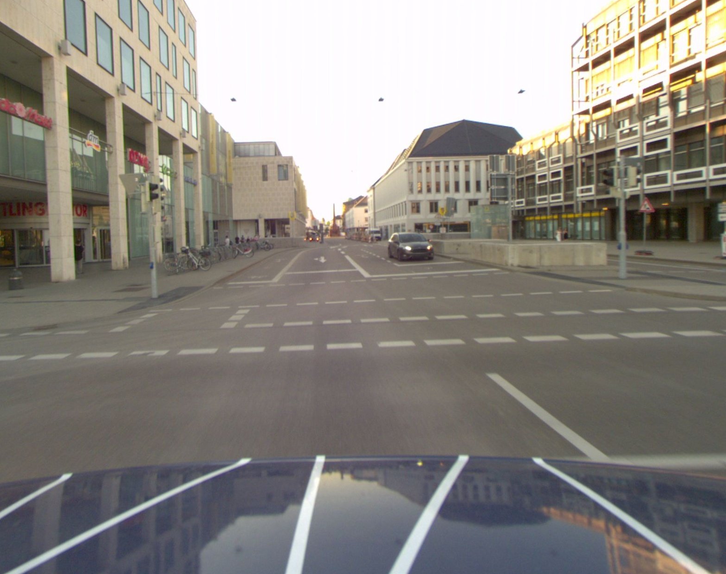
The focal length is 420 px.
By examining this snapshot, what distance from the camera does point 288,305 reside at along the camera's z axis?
10.7m

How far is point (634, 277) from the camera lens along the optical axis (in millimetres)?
13967

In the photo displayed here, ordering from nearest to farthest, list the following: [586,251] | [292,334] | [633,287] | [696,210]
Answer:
[292,334] < [633,287] < [586,251] < [696,210]

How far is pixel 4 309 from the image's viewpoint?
10.7 metres

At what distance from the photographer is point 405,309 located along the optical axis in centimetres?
939

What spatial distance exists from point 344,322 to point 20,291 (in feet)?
43.5

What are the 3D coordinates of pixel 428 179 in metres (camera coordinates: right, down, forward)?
(9.98, -17.36, 67.83)

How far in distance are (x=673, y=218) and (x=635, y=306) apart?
42303 mm

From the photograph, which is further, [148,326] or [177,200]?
[177,200]

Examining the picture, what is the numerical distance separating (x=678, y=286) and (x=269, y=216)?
59.3 meters

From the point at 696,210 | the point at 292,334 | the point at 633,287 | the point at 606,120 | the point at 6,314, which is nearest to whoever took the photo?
the point at 292,334

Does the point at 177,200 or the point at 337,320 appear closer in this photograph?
the point at 337,320

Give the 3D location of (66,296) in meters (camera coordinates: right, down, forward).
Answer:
(-9.77, 0.32, 12.99)

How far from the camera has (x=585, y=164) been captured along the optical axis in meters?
42.6

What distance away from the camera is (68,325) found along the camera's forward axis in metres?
8.86

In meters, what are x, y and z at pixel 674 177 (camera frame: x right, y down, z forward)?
(21.39, -7.76, 31.15)

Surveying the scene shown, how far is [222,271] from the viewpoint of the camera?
20050mm

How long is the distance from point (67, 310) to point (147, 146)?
61.0 ft

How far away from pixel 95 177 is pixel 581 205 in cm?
4229

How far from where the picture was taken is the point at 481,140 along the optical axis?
68918 mm

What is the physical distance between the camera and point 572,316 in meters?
8.51

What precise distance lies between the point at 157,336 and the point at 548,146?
53.0 m
